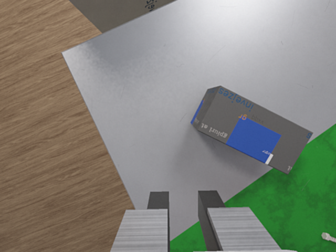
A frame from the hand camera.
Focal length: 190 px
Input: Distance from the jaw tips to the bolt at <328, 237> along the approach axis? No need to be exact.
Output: 0.10 m
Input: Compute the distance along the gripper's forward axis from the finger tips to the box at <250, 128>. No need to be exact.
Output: 0.04 m
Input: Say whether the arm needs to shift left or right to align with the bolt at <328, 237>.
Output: right
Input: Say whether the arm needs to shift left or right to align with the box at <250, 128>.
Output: right
